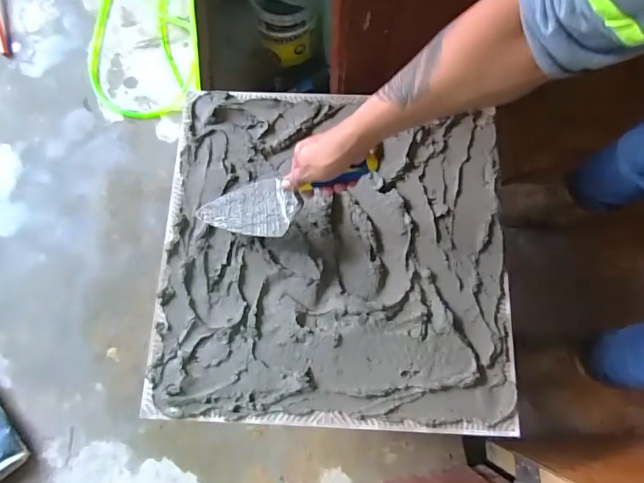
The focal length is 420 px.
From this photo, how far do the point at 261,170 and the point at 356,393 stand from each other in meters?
0.420

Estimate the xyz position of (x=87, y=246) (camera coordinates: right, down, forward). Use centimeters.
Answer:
(-59.0, 1.2, 104.9)

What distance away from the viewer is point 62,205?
41.57 inches

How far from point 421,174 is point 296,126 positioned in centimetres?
24.7

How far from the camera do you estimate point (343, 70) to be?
0.804 metres

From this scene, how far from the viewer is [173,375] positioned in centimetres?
67.1

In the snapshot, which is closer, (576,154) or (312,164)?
(312,164)

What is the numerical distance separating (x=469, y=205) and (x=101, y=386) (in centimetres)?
90.0

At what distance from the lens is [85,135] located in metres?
1.096

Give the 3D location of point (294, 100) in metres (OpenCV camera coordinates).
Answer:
(-0.053, -0.267, 0.795)

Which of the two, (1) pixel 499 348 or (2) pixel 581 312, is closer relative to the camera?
(1) pixel 499 348

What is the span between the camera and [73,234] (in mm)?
1047

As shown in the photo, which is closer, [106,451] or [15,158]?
[106,451]

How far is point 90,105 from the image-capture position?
111.6 centimetres

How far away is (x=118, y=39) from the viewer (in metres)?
1.193

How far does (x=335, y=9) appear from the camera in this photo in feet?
2.267

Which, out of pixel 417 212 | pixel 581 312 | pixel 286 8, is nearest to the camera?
pixel 417 212

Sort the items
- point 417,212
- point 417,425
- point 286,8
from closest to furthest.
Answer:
1. point 417,425
2. point 417,212
3. point 286,8

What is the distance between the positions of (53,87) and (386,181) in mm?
978

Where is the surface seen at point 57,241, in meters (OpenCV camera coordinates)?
(-0.655, 0.001, 1.036)

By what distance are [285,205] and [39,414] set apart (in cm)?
78.2

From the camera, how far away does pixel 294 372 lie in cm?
67.2

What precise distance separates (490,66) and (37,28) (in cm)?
132.2
